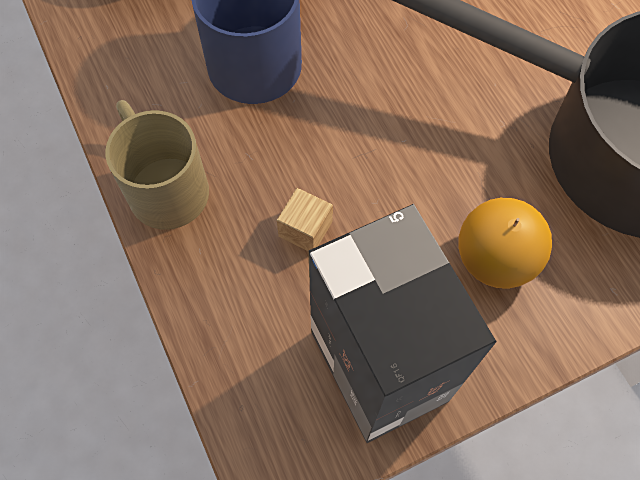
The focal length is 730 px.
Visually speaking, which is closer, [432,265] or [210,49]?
[432,265]

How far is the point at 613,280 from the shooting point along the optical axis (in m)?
0.608

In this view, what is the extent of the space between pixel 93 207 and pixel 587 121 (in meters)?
1.243

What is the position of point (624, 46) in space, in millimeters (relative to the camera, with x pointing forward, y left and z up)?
(638, -265, 169)

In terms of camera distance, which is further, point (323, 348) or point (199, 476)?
point (199, 476)

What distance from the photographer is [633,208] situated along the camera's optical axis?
58.6cm

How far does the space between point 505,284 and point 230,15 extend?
355 mm

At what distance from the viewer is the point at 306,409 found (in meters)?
0.565

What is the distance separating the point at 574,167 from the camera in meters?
0.609

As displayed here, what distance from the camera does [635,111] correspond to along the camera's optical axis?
2.200ft

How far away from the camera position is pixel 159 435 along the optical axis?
1.396 metres

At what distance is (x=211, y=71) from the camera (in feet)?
2.177

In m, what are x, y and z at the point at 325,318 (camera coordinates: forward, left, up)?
(0.484, -0.004, -0.052)

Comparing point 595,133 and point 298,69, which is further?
point 298,69

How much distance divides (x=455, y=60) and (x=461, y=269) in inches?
8.46

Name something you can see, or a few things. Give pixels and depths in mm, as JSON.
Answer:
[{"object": "mug", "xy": [155, 161], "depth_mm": 649}]

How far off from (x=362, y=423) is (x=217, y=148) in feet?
0.919

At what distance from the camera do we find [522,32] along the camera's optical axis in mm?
582
